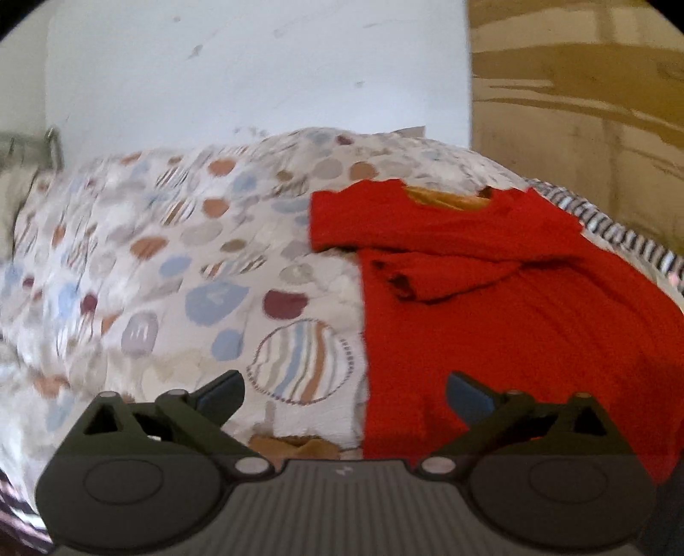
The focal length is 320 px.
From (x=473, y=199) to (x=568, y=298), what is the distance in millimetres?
303

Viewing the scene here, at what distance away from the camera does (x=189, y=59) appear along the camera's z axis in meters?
1.046

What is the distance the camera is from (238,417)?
211mm

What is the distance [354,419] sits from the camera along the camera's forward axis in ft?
0.684

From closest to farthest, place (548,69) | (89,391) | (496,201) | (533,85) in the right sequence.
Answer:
(89,391), (496,201), (548,69), (533,85)

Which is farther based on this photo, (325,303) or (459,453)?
(325,303)

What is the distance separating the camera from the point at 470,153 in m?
0.760

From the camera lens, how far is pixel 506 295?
0.285 meters

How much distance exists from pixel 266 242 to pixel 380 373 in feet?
0.938

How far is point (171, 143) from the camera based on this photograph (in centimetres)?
125.2

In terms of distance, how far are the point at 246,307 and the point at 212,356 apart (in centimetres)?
6.0

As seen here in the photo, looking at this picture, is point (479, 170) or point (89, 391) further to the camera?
point (479, 170)

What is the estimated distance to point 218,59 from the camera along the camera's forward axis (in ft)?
3.559

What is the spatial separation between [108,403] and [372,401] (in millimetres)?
165

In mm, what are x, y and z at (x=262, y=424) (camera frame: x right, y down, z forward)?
(-59, 90, 205)

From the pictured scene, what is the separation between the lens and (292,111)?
1303 mm

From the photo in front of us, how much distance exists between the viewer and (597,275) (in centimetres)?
27.0

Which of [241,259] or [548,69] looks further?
[548,69]

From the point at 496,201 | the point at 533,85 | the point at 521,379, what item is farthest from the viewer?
the point at 533,85

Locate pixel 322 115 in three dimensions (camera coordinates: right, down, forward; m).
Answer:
(-0.113, -0.864, 1.337)

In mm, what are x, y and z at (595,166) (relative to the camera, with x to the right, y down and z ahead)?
(826, -432, 741)

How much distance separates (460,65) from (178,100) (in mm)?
1430

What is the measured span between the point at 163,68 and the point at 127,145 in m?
0.432
